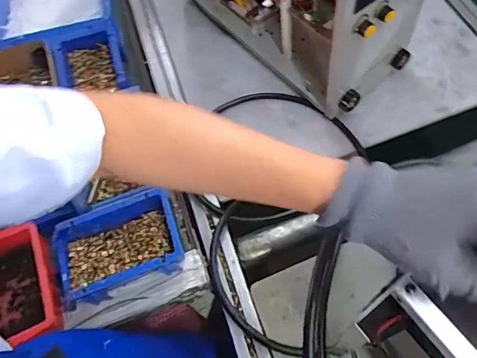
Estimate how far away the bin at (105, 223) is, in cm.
55.2
